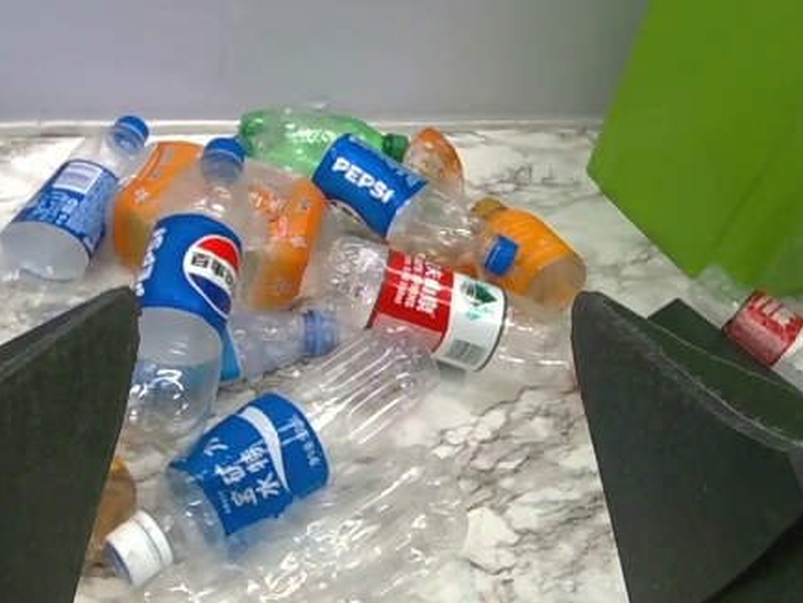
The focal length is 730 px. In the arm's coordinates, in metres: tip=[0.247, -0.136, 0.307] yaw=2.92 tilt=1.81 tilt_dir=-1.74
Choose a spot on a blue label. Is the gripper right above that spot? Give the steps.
Blue label: at (254, 457)
Going straight down, the gripper lands: below the picture
Error right in the picture ≈ -0.014 m
Error up in the picture ≈ 0.125 m
Picture right, in the arm's axes = (cos(yaw), sin(yaw)) = (cos(2.92), sin(2.92)) = (-0.976, 0.220)
Picture up, in the arm's axes = (-sin(yaw), cos(yaw)) = (-0.220, -0.976)
Move = error right × picture right + error up × picture up = -0.014 × (-0.976, 0.220) + 0.125 × (-0.220, -0.976) = (-0.014, -0.125) m
Target = tip + move = (0.247, -0.136) + (-0.014, -0.125) = (0.233, -0.261) m
Length of the move = √((-0.014)² + (-0.125)²) = 0.126 m
Lined up (within 0.02 m)? 0.126 ≥ 0.02, so no
